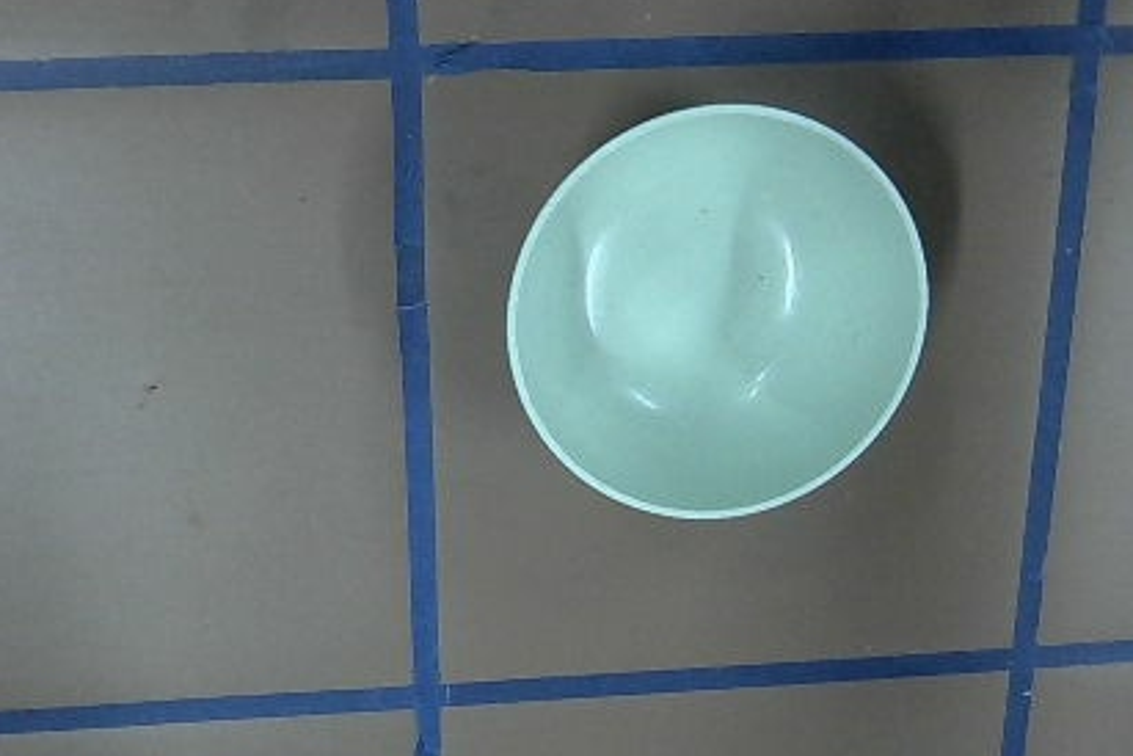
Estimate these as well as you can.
Q: Grasp planning: width of the green bowl?
(a) 7.1cm
(b) 13.4cm
A: b
Q: How far off is the green bowl from whoever took this picture?
(a) 45.8cm
(b) 21.9cm
A: a
